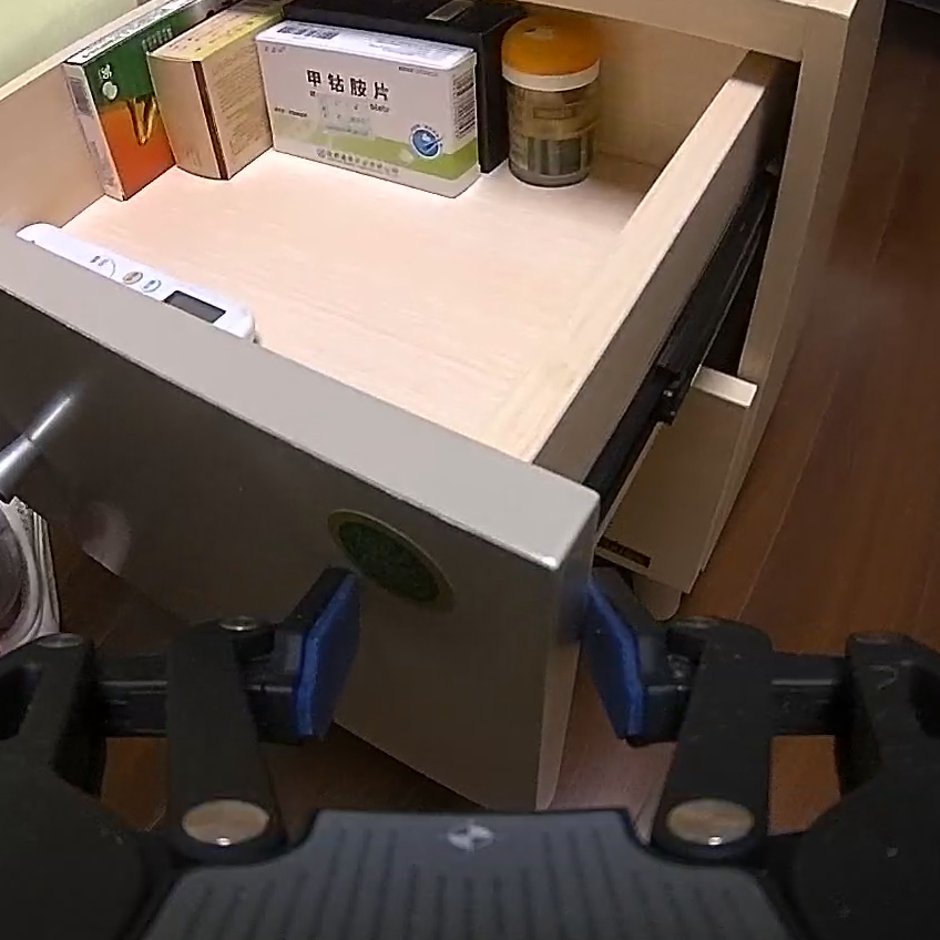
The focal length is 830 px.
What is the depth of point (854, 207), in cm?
96.6
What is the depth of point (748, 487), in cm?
69.6
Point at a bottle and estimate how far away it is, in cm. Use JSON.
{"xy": [547, 57], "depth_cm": 34.6}
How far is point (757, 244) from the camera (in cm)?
34.4
